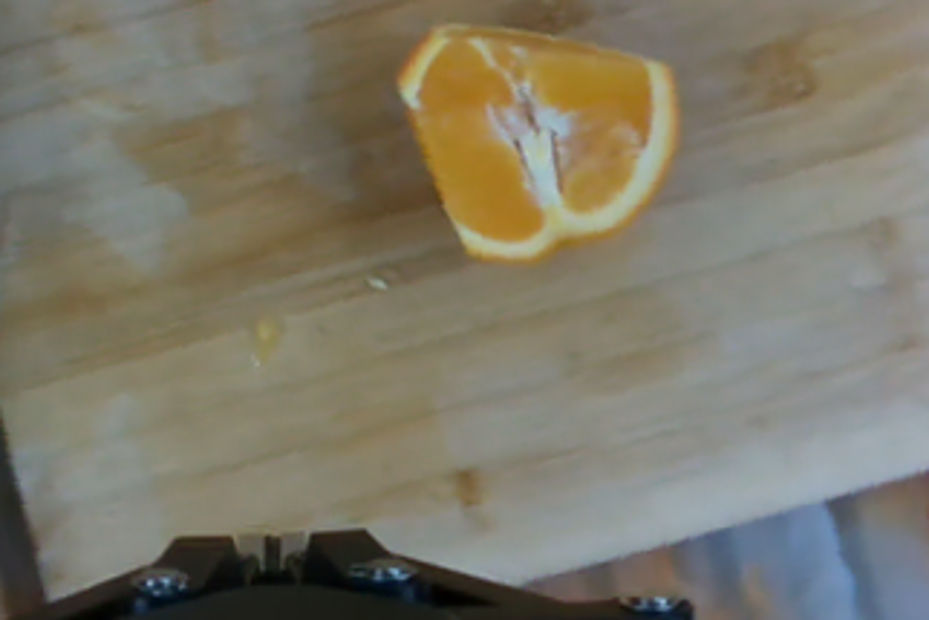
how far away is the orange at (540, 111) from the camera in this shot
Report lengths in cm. 35.3
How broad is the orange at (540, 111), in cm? 7.2
